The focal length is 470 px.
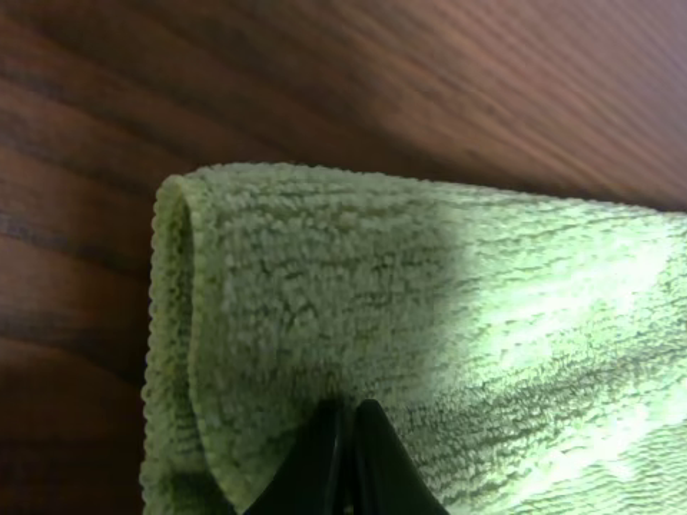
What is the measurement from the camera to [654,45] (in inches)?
7.74

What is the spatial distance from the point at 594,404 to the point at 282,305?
109mm

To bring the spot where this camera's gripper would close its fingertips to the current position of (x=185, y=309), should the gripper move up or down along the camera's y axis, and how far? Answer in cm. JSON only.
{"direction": "up", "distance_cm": 2.5}

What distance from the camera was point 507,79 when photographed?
14.2cm

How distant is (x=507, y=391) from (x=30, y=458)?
0.104 m

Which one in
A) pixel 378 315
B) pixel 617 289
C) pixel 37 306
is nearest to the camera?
pixel 37 306

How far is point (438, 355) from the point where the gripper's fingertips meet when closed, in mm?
28

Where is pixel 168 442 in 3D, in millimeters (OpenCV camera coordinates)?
(-30, 32, 80)

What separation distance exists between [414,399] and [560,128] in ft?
0.359

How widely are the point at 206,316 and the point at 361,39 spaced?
77mm

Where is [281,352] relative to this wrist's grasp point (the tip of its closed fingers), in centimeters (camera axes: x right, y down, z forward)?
(-1.1, -1.6, -0.9)

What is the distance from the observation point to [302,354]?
0.088 m

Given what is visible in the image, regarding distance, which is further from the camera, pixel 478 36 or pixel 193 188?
pixel 478 36

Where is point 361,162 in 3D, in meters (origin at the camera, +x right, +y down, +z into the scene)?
(0.004, -0.023, 0.112)

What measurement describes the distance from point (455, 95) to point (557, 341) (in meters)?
0.075

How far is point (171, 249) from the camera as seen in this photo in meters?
0.080

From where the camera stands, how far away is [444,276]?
0.344 feet

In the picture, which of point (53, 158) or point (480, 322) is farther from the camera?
point (480, 322)

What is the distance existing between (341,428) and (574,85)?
0.482 ft

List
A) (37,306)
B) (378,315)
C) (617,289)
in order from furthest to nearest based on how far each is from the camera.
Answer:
(617,289), (378,315), (37,306)

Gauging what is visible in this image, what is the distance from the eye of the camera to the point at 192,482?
0.269ft

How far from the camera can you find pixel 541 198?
0.420 ft

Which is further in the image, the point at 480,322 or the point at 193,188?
the point at 480,322

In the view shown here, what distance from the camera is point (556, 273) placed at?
0.420 feet

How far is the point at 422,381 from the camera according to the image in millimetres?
105

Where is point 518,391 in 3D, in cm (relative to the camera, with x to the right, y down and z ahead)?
(4.6, 3.5, 12.2)

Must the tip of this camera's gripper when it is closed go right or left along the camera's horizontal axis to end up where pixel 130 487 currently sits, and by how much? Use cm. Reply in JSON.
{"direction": "left", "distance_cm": 3.7}
